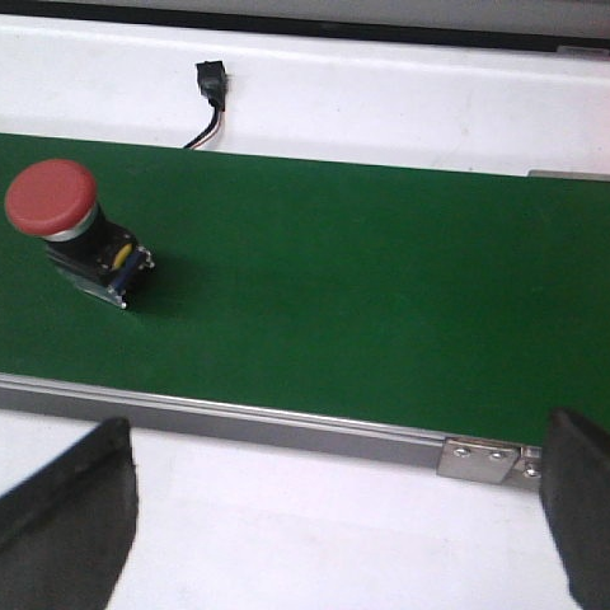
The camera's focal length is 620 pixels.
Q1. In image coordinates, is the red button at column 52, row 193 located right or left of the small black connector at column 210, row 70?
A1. left

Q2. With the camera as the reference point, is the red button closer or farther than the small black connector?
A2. closer

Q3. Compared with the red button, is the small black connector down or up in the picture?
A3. up

